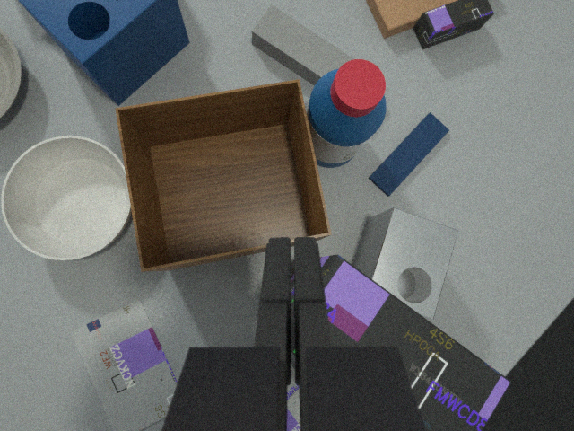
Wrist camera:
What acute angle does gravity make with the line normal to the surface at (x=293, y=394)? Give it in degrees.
Roughly 27 degrees

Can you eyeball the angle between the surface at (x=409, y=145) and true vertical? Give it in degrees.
Roughly 90 degrees

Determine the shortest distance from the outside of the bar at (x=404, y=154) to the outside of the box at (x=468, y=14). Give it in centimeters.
Roughly 5.6 cm

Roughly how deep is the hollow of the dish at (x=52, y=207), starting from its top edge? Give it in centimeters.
Roughly 2.4 cm

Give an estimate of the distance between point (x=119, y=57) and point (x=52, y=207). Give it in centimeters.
Roughly 12.1 cm

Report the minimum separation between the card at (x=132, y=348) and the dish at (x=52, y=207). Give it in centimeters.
Roughly 4.6 cm

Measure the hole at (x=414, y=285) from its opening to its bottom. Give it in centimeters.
Roughly 2.8 cm

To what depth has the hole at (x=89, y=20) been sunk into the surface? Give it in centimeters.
Roughly 3.4 cm

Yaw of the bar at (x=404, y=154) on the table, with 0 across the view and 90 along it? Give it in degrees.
Roughly 47 degrees

